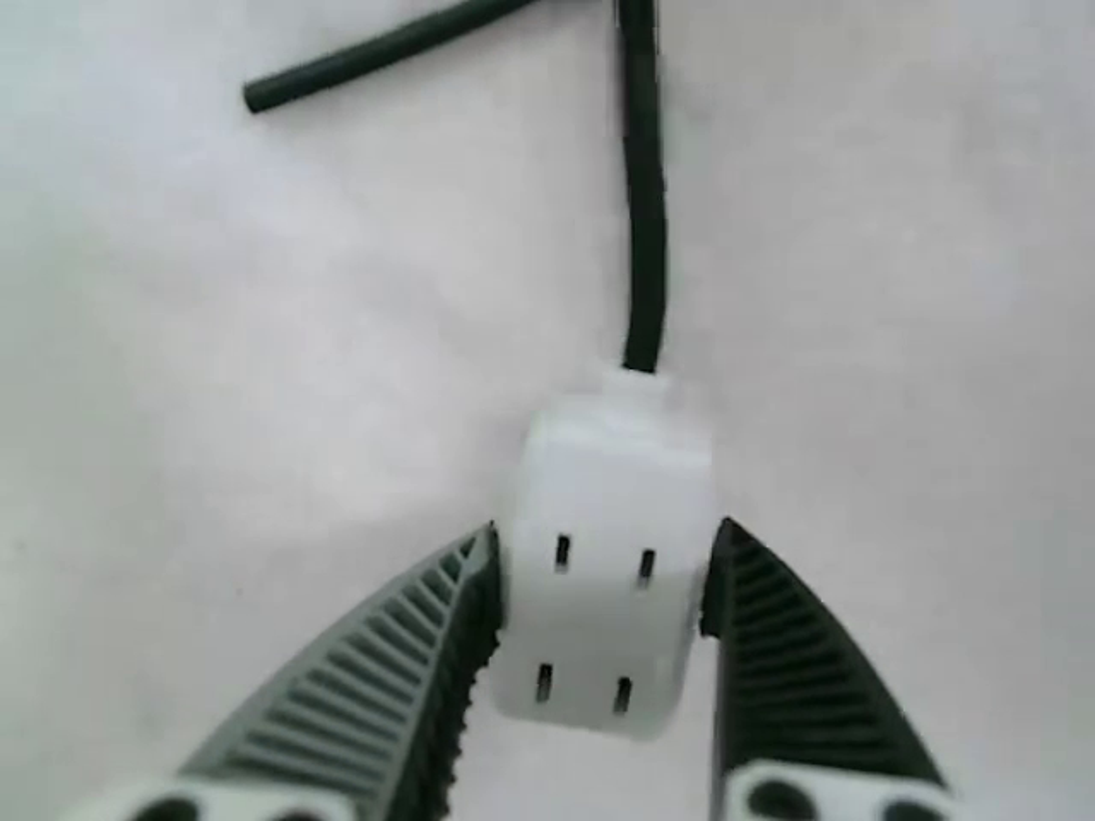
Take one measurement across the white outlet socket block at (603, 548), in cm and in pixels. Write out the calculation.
Real size ~ 5.3 cm
Opposite edges: (573, 726), (634, 372)
Size in the image = sqrt((634 - 573)**2 + (726 - 372)**2) = 359 px
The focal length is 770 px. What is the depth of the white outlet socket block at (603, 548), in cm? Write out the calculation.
Distance from the camera = focal length * real size / size in the image = 770 * 5.3 / 359 = 11.4 cm
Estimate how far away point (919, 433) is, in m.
0.122
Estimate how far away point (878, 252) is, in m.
0.114
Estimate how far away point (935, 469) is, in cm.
12.4
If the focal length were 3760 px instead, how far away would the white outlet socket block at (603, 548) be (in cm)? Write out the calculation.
Distance from the camera = focal length * real size / size in the image = 3760 * 5.3 / 359 = 55.5 cm
